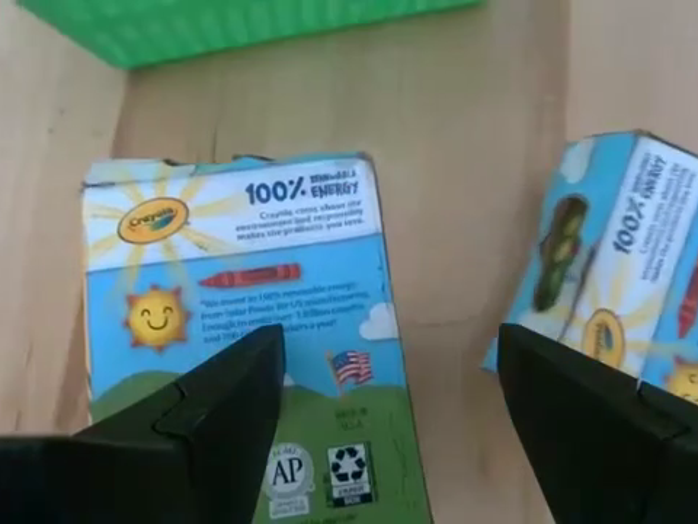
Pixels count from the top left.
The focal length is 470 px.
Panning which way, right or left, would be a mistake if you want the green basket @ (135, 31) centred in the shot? Right.
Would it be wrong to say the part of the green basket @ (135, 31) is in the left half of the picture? No.
